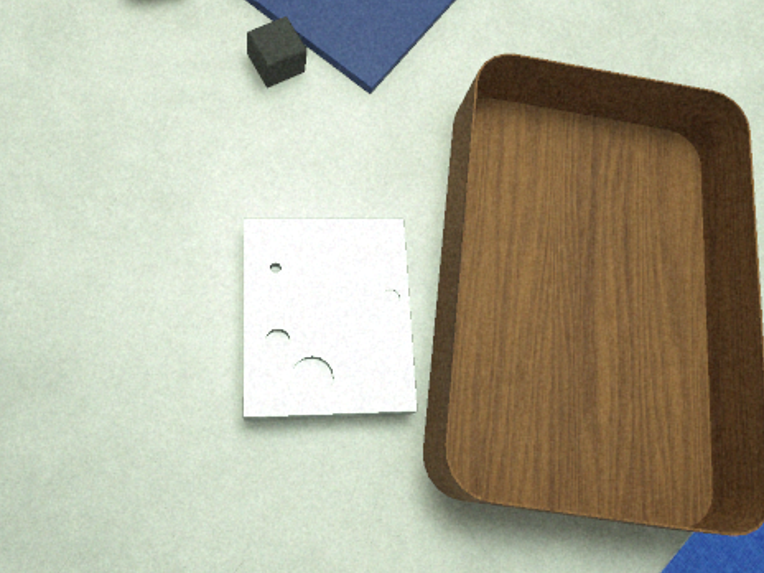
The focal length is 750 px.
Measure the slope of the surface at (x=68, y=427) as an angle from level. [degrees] 0
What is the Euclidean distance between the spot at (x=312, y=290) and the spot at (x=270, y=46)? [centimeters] 18.6
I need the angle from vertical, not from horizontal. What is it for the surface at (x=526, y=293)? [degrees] 90
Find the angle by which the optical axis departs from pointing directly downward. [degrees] 17
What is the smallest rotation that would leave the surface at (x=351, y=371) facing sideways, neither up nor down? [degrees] 90
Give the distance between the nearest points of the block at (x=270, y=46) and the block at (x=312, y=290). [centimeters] 11.5
